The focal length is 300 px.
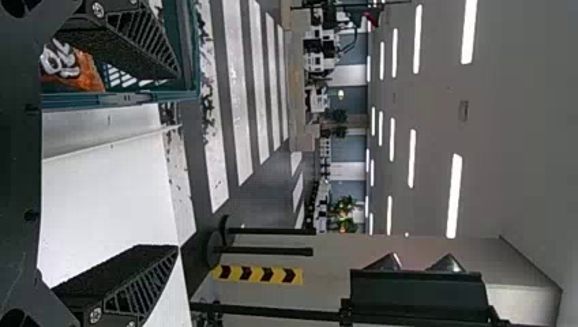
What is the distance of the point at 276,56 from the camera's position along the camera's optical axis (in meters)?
5.324

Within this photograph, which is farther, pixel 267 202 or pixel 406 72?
pixel 406 72

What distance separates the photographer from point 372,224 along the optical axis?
468.93 inches

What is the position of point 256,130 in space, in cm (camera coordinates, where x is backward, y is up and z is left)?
(-407.6, 44.1, 44.2)

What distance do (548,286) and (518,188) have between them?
82.9 centimetres

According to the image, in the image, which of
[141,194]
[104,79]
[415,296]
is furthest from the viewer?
[415,296]

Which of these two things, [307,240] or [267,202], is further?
[267,202]

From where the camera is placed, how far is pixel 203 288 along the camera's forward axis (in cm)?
243.1

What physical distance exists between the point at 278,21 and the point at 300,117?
232.4 cm

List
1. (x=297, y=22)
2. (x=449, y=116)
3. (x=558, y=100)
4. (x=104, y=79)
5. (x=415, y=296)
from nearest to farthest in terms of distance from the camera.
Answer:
(x=104, y=79) < (x=415, y=296) < (x=558, y=100) < (x=449, y=116) < (x=297, y=22)

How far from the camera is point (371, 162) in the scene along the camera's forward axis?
12888mm

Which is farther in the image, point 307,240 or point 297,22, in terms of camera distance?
point 297,22

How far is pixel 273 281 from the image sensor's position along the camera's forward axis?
2.460 meters

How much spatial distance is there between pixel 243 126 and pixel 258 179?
93.7 centimetres

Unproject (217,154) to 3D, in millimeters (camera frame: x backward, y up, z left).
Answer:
(-2744, 70, 664)

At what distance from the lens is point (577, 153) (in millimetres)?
1987

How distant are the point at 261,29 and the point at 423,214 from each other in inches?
168.94

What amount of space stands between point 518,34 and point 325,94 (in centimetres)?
695.1

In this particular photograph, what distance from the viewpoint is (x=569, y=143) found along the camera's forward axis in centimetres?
204.7

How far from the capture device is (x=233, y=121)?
3.155 m

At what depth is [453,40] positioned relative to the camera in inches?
159.17

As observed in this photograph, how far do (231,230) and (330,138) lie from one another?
1174.9 cm

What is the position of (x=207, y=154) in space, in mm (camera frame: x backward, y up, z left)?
(-2527, 64, 694)
